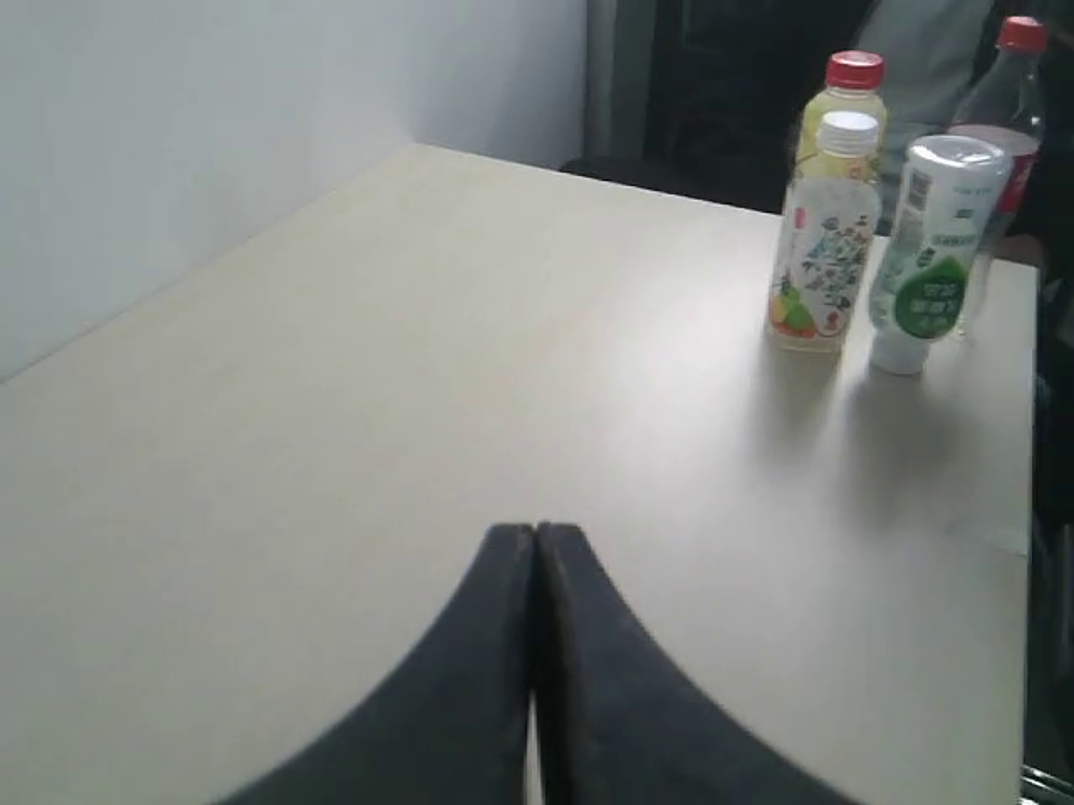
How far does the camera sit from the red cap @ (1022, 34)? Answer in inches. 21.5 inches
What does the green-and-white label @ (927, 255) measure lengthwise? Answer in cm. 11.1 centimetres
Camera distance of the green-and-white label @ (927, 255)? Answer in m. 0.566 metres
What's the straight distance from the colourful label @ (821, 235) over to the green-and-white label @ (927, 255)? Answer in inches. 2.8 inches
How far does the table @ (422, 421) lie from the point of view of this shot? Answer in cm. 60.7 centimetres
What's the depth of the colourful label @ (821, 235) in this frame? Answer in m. 0.598 metres
